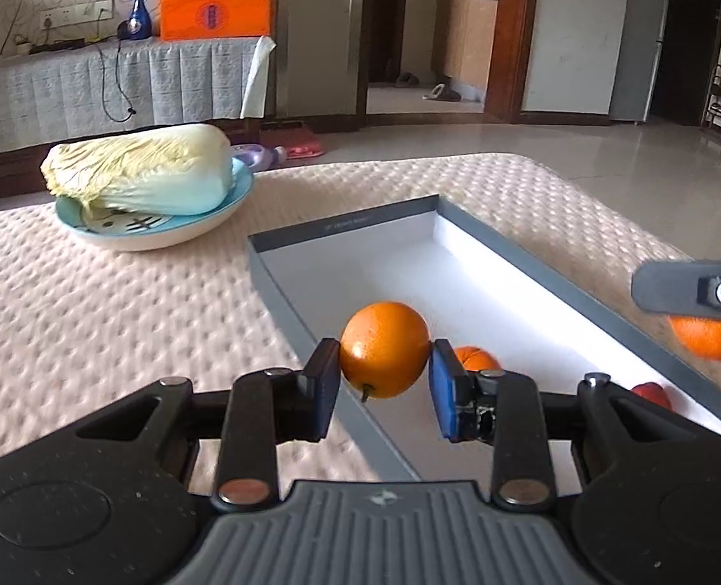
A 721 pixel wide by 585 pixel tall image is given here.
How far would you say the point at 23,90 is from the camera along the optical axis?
4.130ft

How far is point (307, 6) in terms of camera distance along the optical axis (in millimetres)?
1789

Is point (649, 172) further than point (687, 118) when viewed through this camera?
No

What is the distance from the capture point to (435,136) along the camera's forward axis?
7.485 feet

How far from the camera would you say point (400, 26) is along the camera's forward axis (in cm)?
307.9

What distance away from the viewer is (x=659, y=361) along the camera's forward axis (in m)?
0.244

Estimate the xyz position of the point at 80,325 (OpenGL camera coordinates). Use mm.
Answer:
(-202, -29, -300)

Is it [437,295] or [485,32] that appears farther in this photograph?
[485,32]

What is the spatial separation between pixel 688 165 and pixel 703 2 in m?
1.885

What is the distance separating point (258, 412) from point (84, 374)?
0.238m

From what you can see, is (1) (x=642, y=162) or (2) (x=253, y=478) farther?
(1) (x=642, y=162)

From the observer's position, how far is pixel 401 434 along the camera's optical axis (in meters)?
0.245

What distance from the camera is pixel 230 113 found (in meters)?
1.606

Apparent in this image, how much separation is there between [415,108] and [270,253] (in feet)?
8.332

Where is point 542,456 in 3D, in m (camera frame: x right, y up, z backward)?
(0.029, -0.027, -0.070)

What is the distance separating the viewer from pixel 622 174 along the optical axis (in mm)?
2063

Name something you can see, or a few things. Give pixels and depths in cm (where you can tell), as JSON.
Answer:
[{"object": "red fruit", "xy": [654, 394]}, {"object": "smooth orange", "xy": [384, 348], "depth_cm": 14.2}, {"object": "tangerine", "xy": [474, 356]}]

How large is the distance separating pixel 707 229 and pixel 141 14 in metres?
2.525
